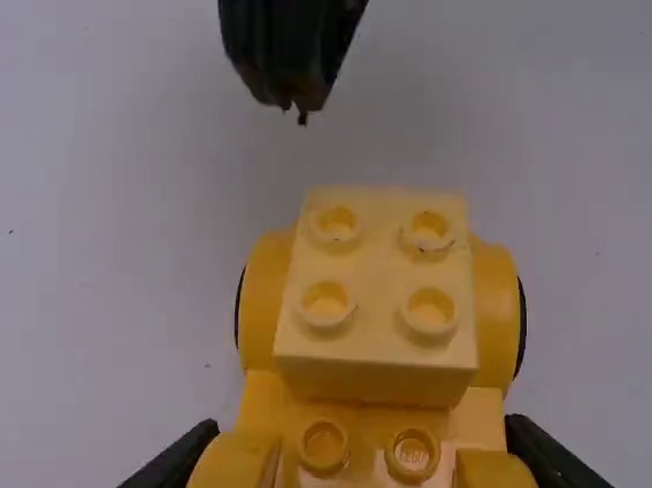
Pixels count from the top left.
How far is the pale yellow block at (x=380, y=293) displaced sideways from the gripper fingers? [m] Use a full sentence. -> The side offset from the fingertips to the pale yellow block at (x=380, y=293) works out to 0.003 m right.
